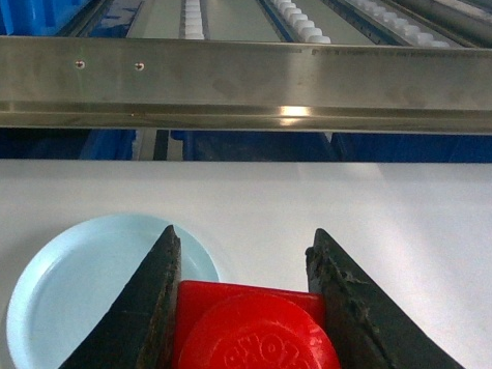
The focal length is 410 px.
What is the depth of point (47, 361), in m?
0.325
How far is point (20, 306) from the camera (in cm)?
34.7
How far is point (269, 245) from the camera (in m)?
0.430
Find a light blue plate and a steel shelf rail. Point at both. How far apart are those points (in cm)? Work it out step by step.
Light blue plate: pixel (67, 287), depth ~ 37.4 cm
Steel shelf rail: pixel (141, 90), depth ~ 41.0 cm
Difference across the image ~ 19.5 cm
Depth difference = 41.0 - 37.4 = 3.6 cm
Distance = sqrt(difference across the image**2 + depth difference**2) = sqrt(19.5**2 + 3.6**2) = 19.8 cm
